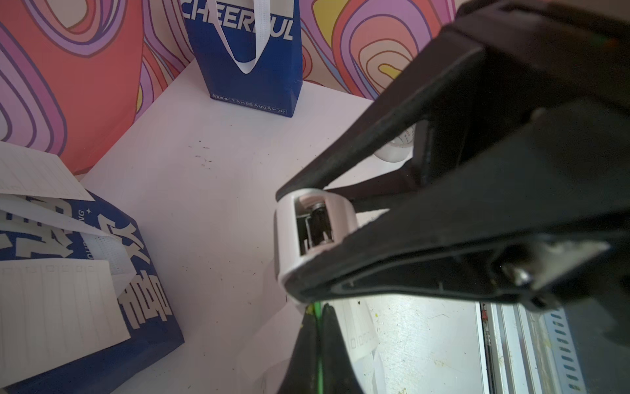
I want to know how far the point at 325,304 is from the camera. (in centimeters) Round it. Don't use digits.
nine centimetres
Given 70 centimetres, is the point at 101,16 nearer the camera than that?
yes
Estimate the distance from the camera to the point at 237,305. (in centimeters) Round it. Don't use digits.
thirty-two centimetres
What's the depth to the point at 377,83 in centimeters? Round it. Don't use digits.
sixty centimetres
